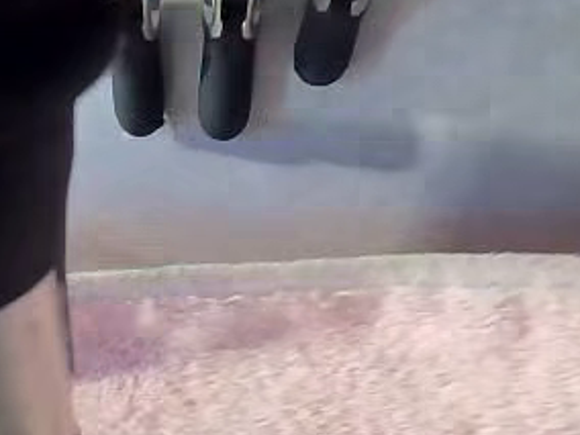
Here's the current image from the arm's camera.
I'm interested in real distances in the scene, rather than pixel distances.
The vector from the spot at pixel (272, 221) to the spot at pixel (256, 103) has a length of 3.3 cm.
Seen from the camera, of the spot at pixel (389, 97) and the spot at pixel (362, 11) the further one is the spot at pixel (389, 97).
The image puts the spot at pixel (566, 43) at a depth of 15.5 cm.
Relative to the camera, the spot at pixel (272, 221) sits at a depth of 17.2 cm.
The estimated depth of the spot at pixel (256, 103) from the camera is 15.9 cm.
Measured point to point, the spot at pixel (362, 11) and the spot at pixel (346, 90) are 2.5 cm apart.
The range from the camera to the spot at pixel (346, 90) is 15.9 cm.
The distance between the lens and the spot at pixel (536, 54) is 15.6 cm.
